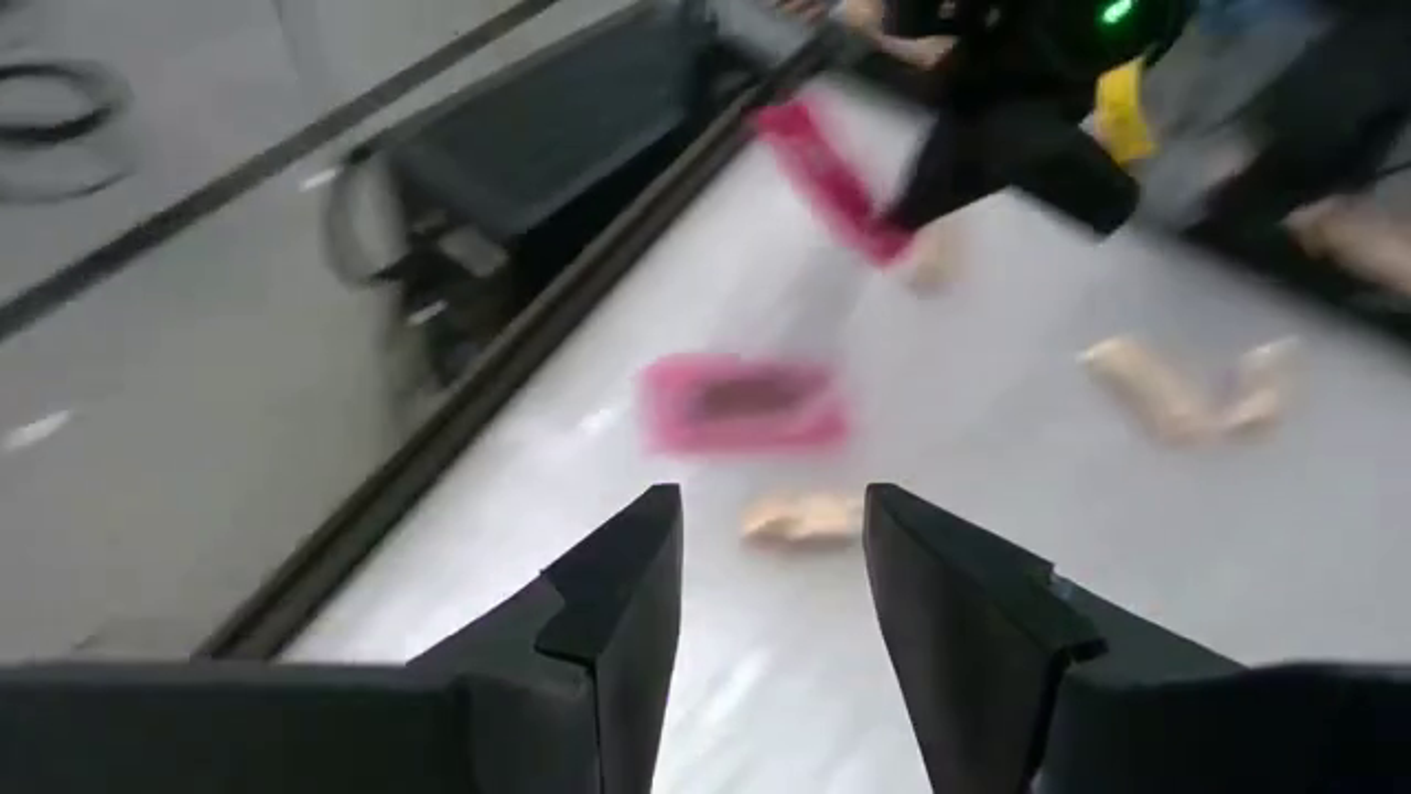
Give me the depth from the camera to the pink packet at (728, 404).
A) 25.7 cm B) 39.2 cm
B)

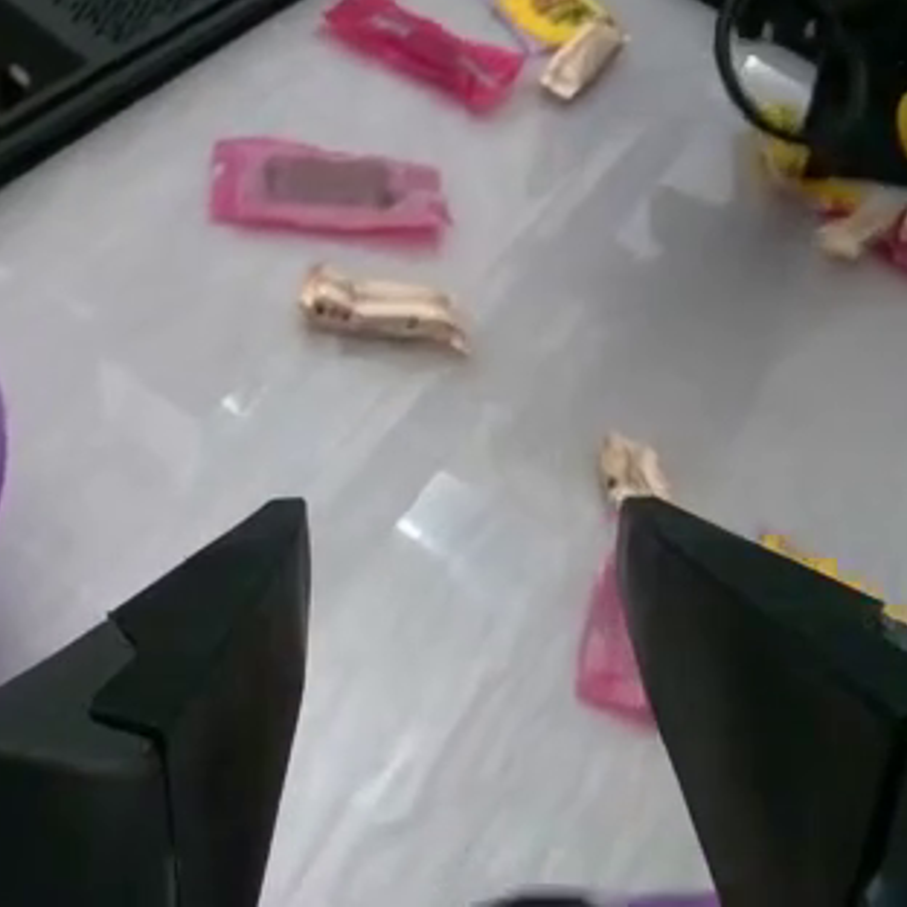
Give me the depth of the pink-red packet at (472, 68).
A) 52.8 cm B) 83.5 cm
A)

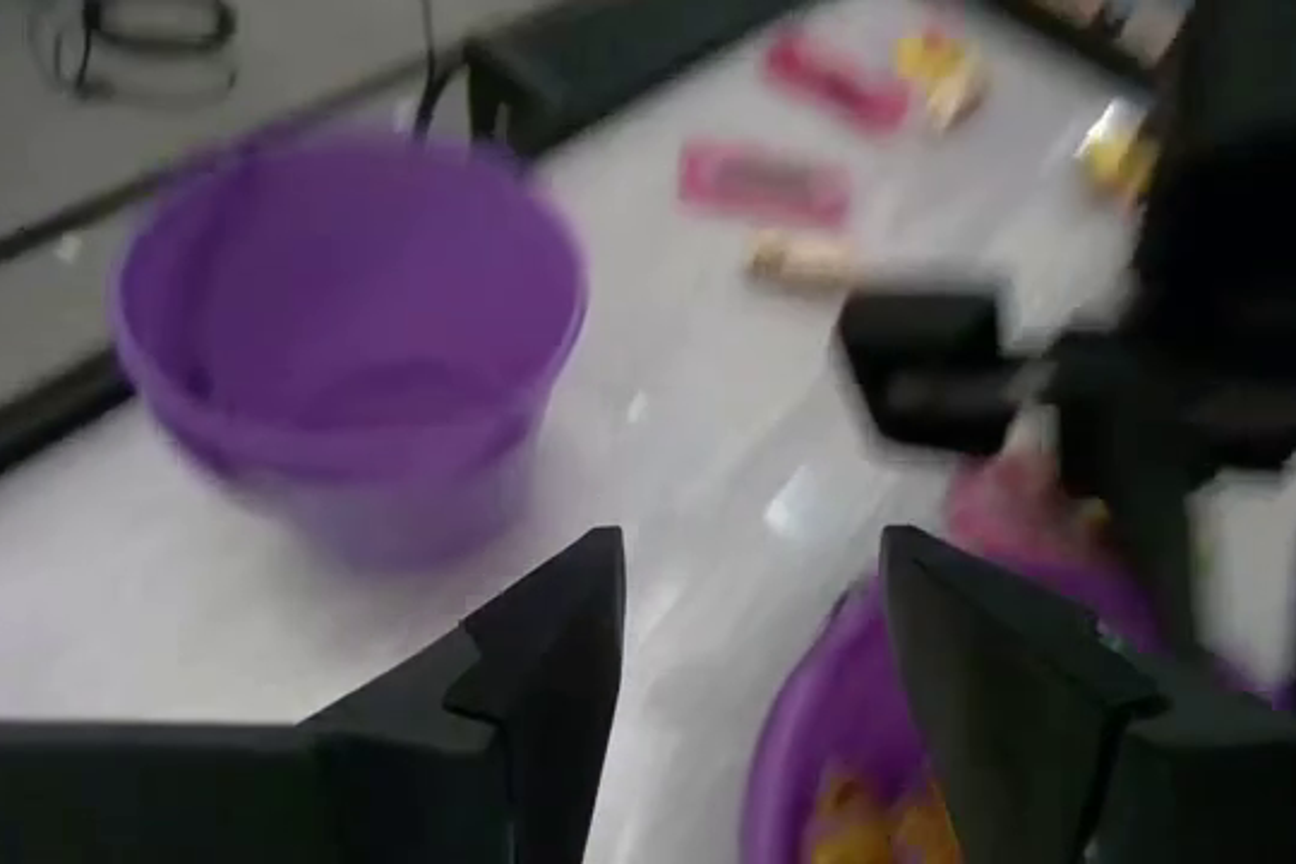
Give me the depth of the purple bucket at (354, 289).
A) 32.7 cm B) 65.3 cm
A)

